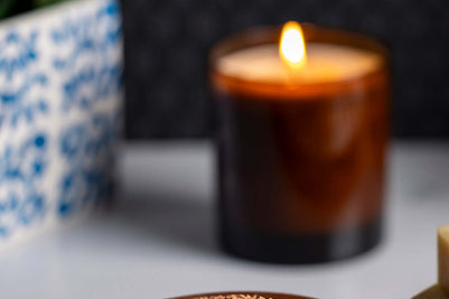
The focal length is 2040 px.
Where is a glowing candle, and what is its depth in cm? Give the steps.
Position in the image: (299, 143)
Edge pixels: (299, 25), (301, 262)
Size in the image = √((301 - 299)² + (262 - 25)²) = 237 px
Physical size ≈ 10.2 cm
Distance = focal length · physical size / size in the image = 2040 · 10.2 / 237 = 87.8 cm
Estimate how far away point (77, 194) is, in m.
0.936
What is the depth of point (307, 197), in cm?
87.4
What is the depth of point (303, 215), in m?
0.879
